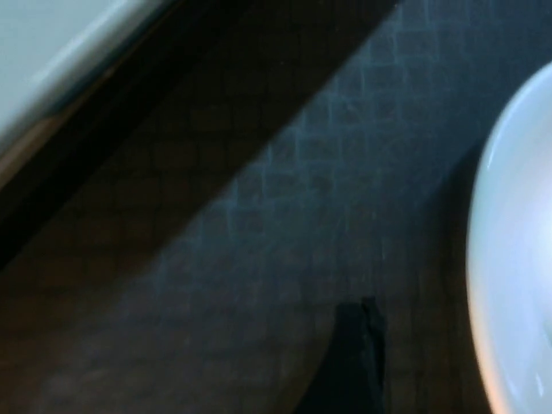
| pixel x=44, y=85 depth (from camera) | 7.8 cm |
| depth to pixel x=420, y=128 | 15.8 cm |
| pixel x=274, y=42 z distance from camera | 15.7 cm |
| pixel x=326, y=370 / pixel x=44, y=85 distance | 6.3 cm |
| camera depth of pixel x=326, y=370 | 8.9 cm |
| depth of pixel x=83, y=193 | 15.0 cm |
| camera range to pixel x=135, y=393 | 14.6 cm |
